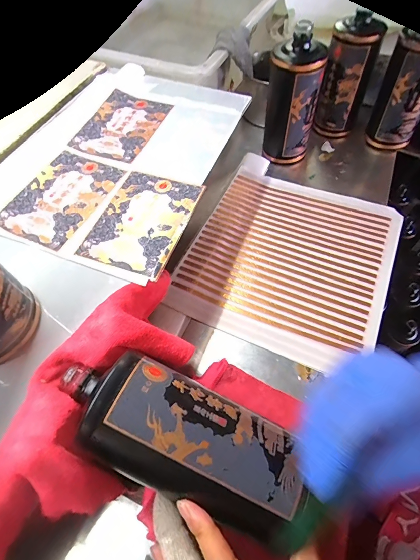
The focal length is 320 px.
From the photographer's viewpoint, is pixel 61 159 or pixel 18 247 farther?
pixel 61 159

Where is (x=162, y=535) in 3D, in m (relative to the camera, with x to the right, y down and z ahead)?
(-0.031, 0.169, 0.210)

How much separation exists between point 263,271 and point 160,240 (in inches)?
6.99

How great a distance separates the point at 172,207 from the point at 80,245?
109mm

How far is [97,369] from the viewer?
25.5cm

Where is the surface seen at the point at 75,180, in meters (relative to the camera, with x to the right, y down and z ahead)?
(-0.165, -0.123, 0.389)

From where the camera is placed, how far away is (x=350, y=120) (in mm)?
611

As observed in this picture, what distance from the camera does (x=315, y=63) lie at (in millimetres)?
459

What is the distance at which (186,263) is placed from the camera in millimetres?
465

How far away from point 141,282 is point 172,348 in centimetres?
7.0

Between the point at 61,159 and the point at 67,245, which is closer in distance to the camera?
the point at 67,245

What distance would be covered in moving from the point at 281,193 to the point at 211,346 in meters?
0.301

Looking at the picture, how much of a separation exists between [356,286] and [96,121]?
42.8cm

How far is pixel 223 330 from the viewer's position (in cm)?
41.3

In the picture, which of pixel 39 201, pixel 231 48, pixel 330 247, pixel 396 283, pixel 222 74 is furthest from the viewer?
pixel 396 283

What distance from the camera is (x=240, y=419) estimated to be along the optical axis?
231 mm

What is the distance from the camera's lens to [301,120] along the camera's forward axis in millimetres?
523

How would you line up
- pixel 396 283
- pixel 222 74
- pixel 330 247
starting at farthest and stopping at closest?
pixel 396 283 → pixel 222 74 → pixel 330 247

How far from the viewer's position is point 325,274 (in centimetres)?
44.7

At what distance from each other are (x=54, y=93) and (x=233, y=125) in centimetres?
28.6

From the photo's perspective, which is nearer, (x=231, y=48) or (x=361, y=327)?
(x=361, y=327)

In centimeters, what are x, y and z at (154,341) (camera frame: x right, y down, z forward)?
(-4.9, 5.4, 28.0)

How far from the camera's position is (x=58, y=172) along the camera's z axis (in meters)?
0.396
